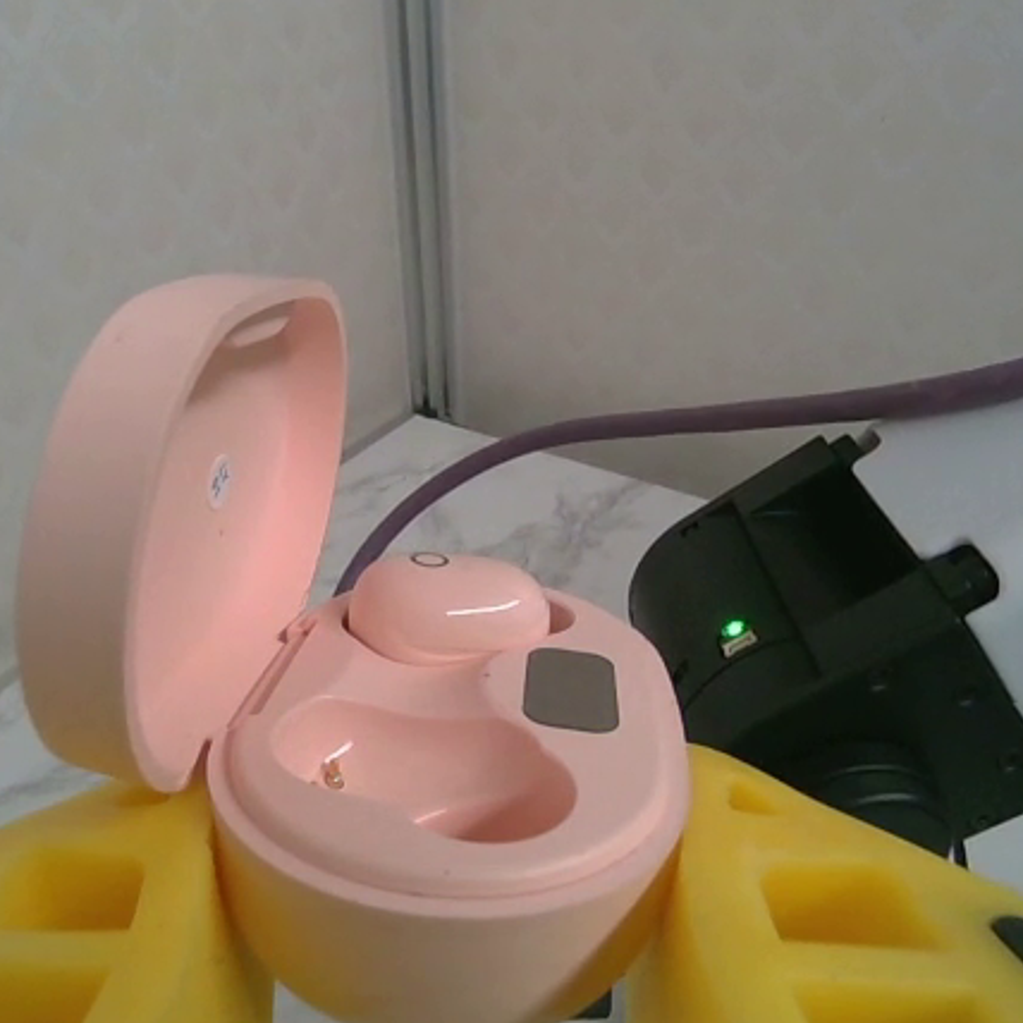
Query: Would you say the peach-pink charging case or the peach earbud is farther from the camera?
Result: The peach earbud.
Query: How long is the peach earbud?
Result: 2.1 centimeters.
